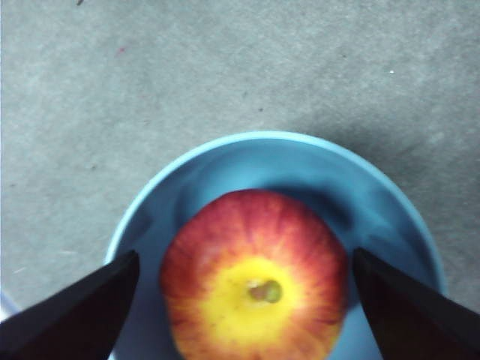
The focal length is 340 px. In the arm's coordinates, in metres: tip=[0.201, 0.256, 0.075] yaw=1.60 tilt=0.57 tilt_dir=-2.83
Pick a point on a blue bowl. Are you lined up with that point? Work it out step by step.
Blue bowl: at (370, 215)
Where the gripper would land: (248, 260)
Error right in the image ≈ 0.048 m
Error up in the image ≈ 0.018 m
Image right, in the arm's axes = (cos(yaw), sin(yaw)) = (cos(1.60), sin(1.60)) = (-0.029, 1.000)
Image up, in the arm's axes = (-sin(yaw), cos(yaw)) = (-1.000, -0.029)
Move = error right × image right + error up × image up = 0.048 × (-0.029, 1.000) + 0.018 × (-1.000, -0.029) = (-0.019, 0.047) m
New position = tip + move = (0.201, 0.256) + (-0.019, 0.047) = (0.182, 0.303) m
Distance to move = √((-0.019)² + 0.047²) = 0.051 m
Lined up (within 0.02 m)? 0.051 ≥ 0.02, so no
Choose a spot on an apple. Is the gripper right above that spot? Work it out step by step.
Apple: at (253, 270)
Where the gripper would land: (248, 260)
Error right in the image ≈ 0.004 m
Error up in the image ≈ -0.002 m
Image right, in the arm's axes = (cos(yaw), sin(yaw)) = (cos(1.60), sin(1.60)) = (-0.029, 1.000)
Image up, in the arm's axes = (-sin(yaw), cos(yaw)) = (-1.000, -0.029)
Move = error right × image right + error up × image up = 0.004 × (-0.029, 1.000) + (-0.002) × (-1.000, -0.029) = (0.002, 0.004) m
New position = tip + move = (0.201, 0.256) + (0.002, 0.004) = (0.203, 0.260) m
Distance to move = √(0.002² + 0.004²) = 0.004 m
Lined up (within 0.02 m)? 0.004 < 0.02, so yes
